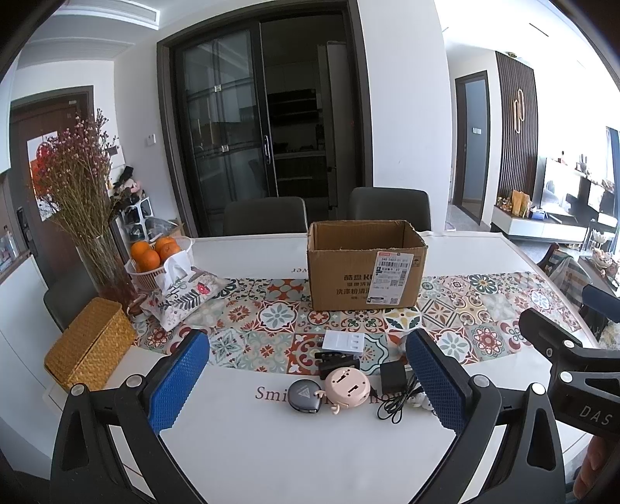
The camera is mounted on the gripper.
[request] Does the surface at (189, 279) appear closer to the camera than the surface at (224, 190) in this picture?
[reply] yes
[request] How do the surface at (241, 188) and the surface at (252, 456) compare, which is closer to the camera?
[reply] the surface at (252, 456)
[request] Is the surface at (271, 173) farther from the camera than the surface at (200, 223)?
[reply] no
